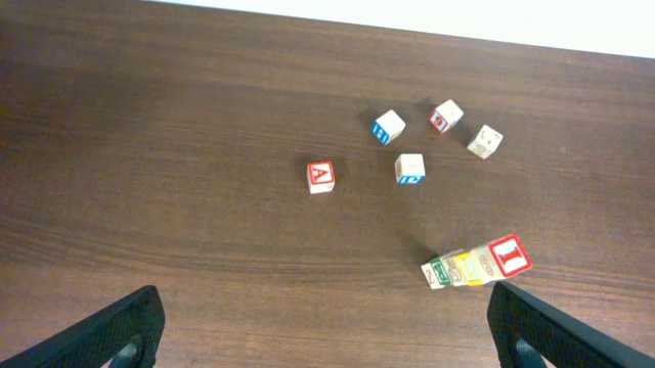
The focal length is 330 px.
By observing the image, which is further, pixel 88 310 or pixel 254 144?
pixel 254 144

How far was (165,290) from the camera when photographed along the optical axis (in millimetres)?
380

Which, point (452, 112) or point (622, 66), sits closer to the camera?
point (452, 112)

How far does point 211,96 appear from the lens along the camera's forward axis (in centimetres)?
47.9

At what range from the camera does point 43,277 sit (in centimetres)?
37.2

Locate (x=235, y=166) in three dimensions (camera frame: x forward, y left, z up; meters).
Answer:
(0.444, 0.123, 0.025)

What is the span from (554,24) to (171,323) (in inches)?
27.70

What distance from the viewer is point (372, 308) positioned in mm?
394

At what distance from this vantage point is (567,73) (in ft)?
1.84

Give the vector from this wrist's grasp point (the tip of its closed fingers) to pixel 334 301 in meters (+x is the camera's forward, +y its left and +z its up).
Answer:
(0.298, -0.008, -0.104)

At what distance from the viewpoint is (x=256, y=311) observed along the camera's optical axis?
38.2 centimetres

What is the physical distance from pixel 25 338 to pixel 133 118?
0.925ft

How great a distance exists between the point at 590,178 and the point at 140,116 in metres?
0.66

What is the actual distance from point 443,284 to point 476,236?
0.10 m

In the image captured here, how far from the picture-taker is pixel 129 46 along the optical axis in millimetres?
499

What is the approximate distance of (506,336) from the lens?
0.09 meters

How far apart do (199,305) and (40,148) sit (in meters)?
0.30

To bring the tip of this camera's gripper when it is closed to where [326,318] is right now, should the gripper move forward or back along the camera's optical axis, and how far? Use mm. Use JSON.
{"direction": "forward", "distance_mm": 291}

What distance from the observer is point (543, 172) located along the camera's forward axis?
48.5cm

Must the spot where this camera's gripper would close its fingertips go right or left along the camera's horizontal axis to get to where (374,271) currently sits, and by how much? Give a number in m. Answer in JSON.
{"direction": "right", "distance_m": 0.057}

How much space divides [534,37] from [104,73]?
689mm

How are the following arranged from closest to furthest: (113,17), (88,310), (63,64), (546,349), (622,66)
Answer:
(546,349) < (88,310) < (63,64) < (113,17) < (622,66)

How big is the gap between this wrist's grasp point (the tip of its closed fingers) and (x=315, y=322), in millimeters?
314

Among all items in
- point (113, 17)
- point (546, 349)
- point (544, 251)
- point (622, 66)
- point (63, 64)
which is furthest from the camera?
point (622, 66)

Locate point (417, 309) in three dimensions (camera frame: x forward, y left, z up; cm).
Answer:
(39.9, -10.6, -15.0)

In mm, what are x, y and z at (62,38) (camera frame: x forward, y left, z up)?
(493, 398, 220)
